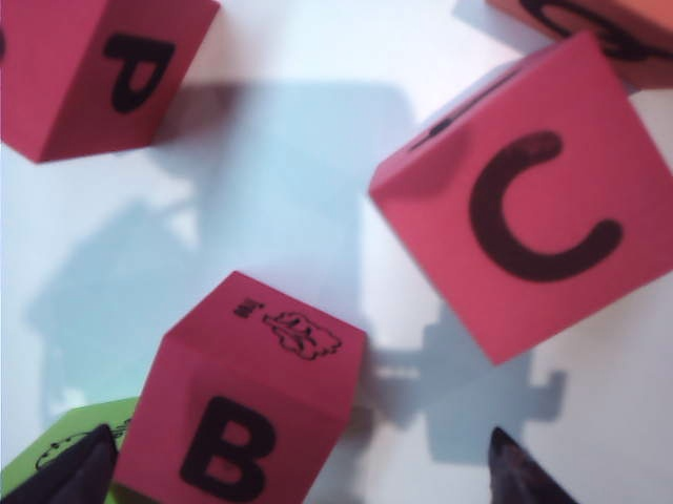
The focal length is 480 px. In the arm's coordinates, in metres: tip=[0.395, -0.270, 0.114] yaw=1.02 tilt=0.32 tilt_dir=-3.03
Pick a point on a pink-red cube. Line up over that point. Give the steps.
Pink-red cube: pixel (95, 68)
Where the gripper would land: (336, 363)
Error right in the picture ≈ -0.053 m
Error up in the picture ≈ 0.072 m
Picture right, in the arm's axes = (cos(yaw), sin(yaw)) = (cos(1.02), sin(1.02)) = (0.523, 0.852)
Picture up, in the arm's axes = (-sin(yaw), cos(yaw)) = (-0.852, 0.523)
Move = error right × picture right + error up × picture up = -0.053 × (0.523, 0.852) + 0.072 × (-0.852, 0.523) = (-0.089, -0.007) m
Goal = tip + move = (0.395, -0.270) + (-0.089, -0.007) = (0.306, -0.277) m
Length of the move = √((-0.089)² + (-0.007)²) = 0.089 m
Lined up already (within 0.02 m)? 0.089 ≥ 0.02, so no
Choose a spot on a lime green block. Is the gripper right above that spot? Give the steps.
Lime green block: pixel (74, 425)
Where the gripper would land: (336, 363)
Error right in the picture ≈ -0.101 m
Error up in the picture ≈ -0.046 m
Picture right, in the arm's axes = (cos(yaw), sin(yaw)) = (cos(1.02), sin(1.02)) = (0.523, 0.852)
Picture up, in the arm's axes = (-sin(yaw), cos(yaw)) = (-0.852, 0.523)
Move = error right × picture right + error up × picture up = -0.101 × (0.523, 0.852) + (-0.046) × (-0.852, 0.523) = (-0.014, -0.110) m
Goal = tip + move = (0.395, -0.270) + (-0.014, -0.110) = (0.381, -0.380) m
Length of the move = √((-0.014)² + (-0.110)²) = 0.111 m
Lined up (within 0.02 m)? 0.111 ≥ 0.02, so no
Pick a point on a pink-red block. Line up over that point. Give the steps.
Pink-red block: pixel (529, 204)
Where the gripper would land: (336, 363)
Error right in the picture ≈ 0.042 m
Error up in the picture ≈ 0.047 m
Picture right, in the arm's axes = (cos(yaw), sin(yaw)) = (cos(1.02), sin(1.02)) = (0.523, 0.852)
Picture up, in the arm's axes = (-sin(yaw), cos(yaw)) = (-0.852, 0.523)
Move = error right × picture right + error up × picture up = 0.042 × (0.523, 0.852) + 0.047 × (-0.852, 0.523) = (-0.018, 0.060) m
Goal = tip + move = (0.395, -0.270) + (-0.018, 0.060) = (0.377, -0.210) m
Length of the move = √((-0.018)² + 0.060²) = 0.063 m
Lined up already (within 0.02 m)? 0.063 ≥ 0.02, so no
